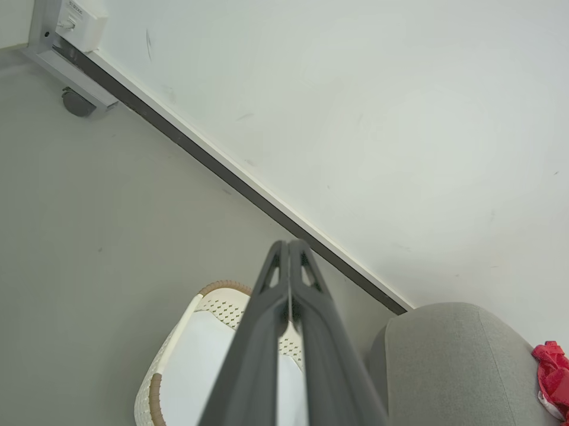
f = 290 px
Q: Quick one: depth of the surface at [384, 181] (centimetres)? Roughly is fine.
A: About 73 cm.
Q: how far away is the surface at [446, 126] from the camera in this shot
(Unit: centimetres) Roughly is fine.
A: The camera is 63 cm from the surface at [446, 126].
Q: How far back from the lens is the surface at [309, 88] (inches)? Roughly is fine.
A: 26 in.
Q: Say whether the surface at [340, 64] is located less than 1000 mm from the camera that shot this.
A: yes
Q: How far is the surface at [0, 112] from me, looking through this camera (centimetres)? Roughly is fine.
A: It's about 53 cm away.
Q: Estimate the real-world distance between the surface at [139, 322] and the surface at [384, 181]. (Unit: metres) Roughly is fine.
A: 0.62 m
